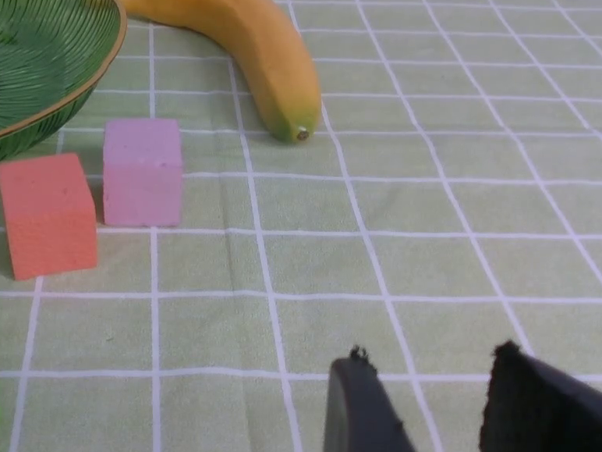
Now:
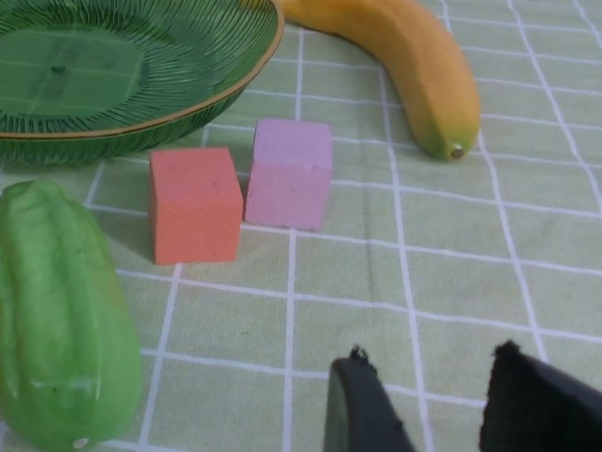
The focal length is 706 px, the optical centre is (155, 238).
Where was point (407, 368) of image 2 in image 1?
[269, 352]
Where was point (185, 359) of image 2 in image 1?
[50, 375]
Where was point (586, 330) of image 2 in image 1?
[432, 292]
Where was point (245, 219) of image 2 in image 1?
[105, 223]
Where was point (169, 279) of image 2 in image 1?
[30, 294]
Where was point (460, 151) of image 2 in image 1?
[305, 132]
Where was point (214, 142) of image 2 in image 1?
[70, 147]
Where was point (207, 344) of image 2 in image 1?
[72, 356]
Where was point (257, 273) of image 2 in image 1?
[119, 276]
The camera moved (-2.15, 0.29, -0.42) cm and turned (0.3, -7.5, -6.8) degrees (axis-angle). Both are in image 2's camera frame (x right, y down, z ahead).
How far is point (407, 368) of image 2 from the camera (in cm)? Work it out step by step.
Same point in image 1: (269, 352)
Lens distortion: small
Corrected for the turn = (269, 352) rotated by (-0.3, 7.5, 6.8) degrees = (351, 378)
Disparity in x = 351 - 407 = -56 px
Pixels from centre = 351 - 155 = 196 px
Depth = (focal length · move right - pixels from centre · move ahead) / disparity = (706 · (-2.15) - 196 · (-0.42)) / (-56) = (-1517.9 - (-82.32)) / (-56) = -1435.58 / (-56) = 25.6 cm
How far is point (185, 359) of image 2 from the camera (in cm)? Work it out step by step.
Same point in image 1: (50, 375)
Lens distortion: small
Corrected for the turn = (50, 375) rotated by (-0.3, 7.5, 6.8) degrees = (127, 369)
Disparity in x = 127 - 185 = -58 px
Pixels from centre = 127 - 155 = -28 px
Depth = (focal length · move right - pixels from centre · move ahead) / disparity = (706 · (-2.15) - (-28) · (-0.42)) / (-58) = (-1517.9 - 11.76) / (-58) = -1529.66 / (-58) = 26.4 cm
